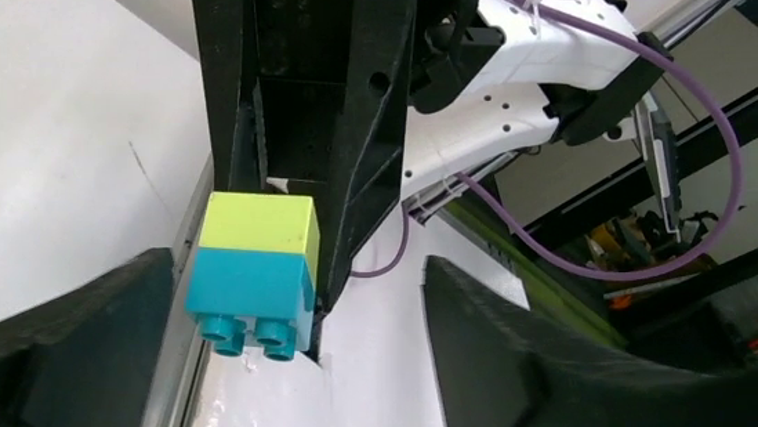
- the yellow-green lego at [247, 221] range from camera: 16.2 cm
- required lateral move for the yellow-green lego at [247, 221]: left
